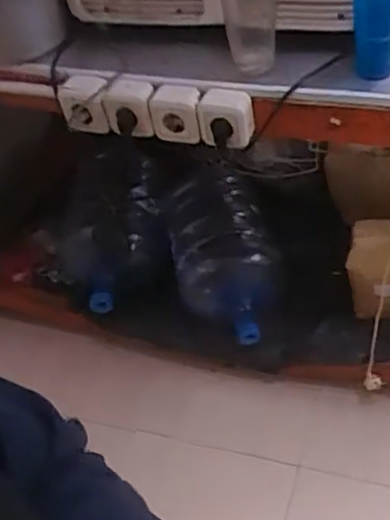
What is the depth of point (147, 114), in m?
0.997
